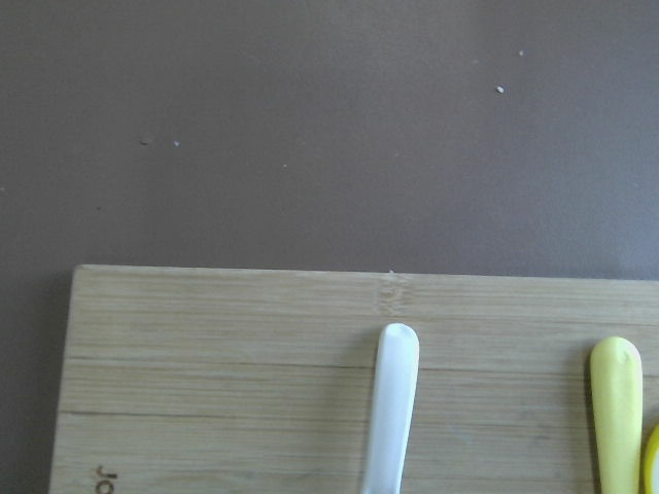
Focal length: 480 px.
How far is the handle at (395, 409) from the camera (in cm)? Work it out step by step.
True span ≈ 1.6 cm
Endpoints: (372, 407), (411, 411)
Apparent span = sqrt((411 - 372)^2 + (411 - 407)^2) = 39 px
Distance = focal length * true span / apparent span = 480 * 1.6 / 39 = 19.7 cm
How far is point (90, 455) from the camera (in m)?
0.200
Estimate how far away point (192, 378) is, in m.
0.206
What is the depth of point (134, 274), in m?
0.212
